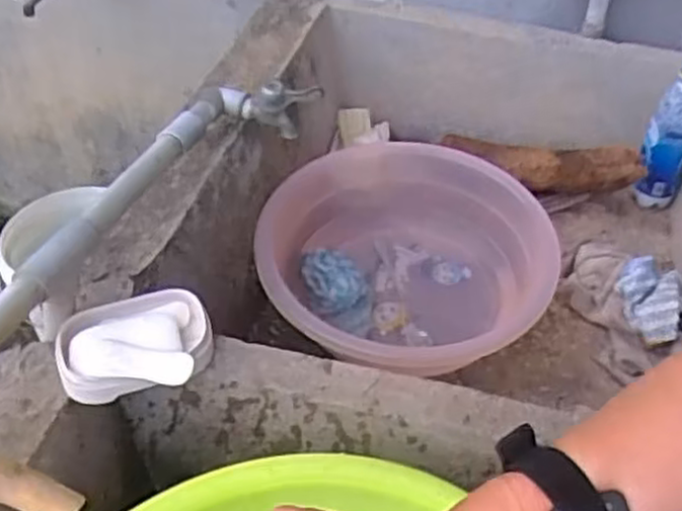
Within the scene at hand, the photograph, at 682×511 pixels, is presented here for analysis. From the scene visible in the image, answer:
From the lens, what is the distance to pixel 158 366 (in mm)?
646

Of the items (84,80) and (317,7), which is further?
(84,80)

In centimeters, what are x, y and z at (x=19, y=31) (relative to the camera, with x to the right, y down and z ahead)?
(-74.5, -52.4, 175.9)

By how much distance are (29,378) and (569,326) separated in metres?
0.675

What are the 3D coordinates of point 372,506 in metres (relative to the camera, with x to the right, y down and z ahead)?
(0.026, 0.197, 0.605)

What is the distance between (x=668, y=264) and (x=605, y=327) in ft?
0.623

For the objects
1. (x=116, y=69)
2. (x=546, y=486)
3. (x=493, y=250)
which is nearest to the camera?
(x=546, y=486)

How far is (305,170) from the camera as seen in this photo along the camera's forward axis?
3.510 ft

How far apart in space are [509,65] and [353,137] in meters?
0.326

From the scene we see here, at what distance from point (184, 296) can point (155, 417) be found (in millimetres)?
122

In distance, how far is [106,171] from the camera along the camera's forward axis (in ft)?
7.001

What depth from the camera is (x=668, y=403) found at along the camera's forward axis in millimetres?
361

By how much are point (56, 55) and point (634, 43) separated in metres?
1.299

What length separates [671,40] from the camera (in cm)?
121.0

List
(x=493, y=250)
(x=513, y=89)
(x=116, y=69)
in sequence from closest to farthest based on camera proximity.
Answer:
(x=493, y=250)
(x=513, y=89)
(x=116, y=69)

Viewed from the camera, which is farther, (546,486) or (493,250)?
(493,250)

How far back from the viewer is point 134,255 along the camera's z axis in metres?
0.790

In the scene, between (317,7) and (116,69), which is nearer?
(317,7)

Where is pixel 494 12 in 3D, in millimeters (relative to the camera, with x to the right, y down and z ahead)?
(285, -454, 1333)

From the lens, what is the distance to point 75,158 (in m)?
2.215

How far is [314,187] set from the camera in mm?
1079

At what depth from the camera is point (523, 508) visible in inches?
13.95

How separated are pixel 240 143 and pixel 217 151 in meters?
0.057
